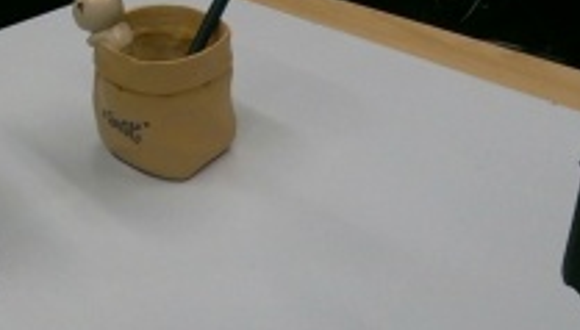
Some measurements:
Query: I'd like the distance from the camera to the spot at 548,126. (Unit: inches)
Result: Roughly 15.3 in from the viewpoint.
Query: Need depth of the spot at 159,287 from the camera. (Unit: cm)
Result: Somewhere near 27.4 cm.
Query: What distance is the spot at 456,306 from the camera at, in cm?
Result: The spot at 456,306 sits about 27.3 cm away.
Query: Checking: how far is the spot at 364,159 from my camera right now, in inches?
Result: It's 14.1 in away.
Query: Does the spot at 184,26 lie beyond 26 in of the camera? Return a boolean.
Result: False
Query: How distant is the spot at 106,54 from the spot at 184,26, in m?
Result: It's about 0.058 m.
